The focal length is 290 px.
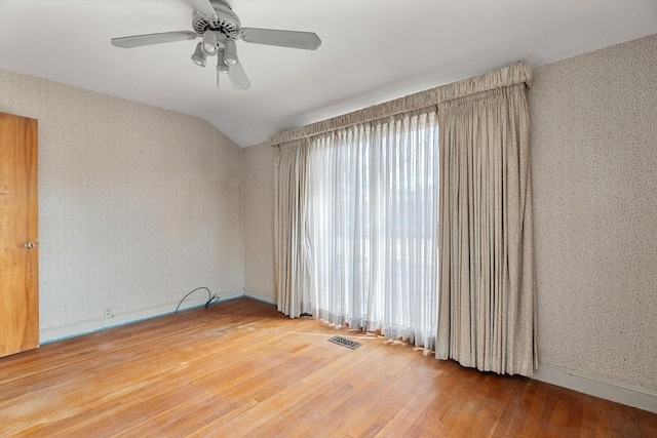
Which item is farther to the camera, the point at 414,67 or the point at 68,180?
the point at 68,180

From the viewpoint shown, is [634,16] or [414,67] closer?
[634,16]

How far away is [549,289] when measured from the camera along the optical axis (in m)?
2.21

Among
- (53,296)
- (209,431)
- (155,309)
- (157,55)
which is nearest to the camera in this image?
(209,431)

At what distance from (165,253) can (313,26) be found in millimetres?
3281

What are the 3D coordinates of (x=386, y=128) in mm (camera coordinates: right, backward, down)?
(592, -3006, -922)

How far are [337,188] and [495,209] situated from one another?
1.69 m

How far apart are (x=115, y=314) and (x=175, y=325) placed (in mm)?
709

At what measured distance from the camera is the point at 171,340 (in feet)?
9.93

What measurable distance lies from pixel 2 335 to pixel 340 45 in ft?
12.6

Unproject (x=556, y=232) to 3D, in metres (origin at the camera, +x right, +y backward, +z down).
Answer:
(1.69, -2.18, 0.10)

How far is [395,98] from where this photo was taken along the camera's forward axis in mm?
2943

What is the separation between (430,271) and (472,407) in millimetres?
1095

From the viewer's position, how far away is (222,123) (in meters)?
4.25

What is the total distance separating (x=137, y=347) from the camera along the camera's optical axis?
286 cm

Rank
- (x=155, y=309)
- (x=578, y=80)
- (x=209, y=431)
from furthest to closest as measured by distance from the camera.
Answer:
(x=155, y=309), (x=578, y=80), (x=209, y=431)

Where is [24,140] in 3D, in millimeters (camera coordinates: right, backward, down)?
(-2856, -2764, -742)

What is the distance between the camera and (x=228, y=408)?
194cm

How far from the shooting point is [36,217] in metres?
2.85

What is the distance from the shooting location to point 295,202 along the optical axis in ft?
12.5

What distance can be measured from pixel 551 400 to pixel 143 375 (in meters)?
3.00

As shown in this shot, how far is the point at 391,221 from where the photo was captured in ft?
9.78

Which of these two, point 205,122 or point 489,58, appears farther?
point 205,122
